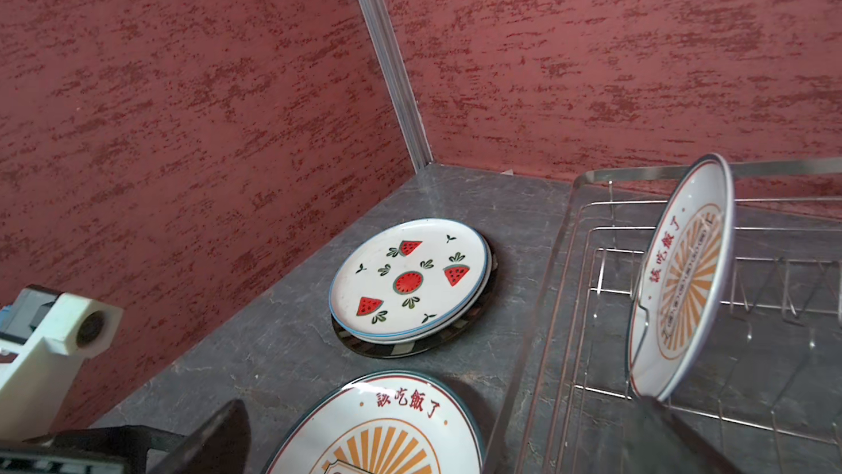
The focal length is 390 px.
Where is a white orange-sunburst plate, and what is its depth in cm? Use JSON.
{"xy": [687, 261], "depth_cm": 30.0}
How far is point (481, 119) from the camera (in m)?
0.727
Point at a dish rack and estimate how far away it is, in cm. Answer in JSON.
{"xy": [798, 390], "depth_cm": 29.6}
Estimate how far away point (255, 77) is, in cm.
63.0
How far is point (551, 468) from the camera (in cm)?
30.4
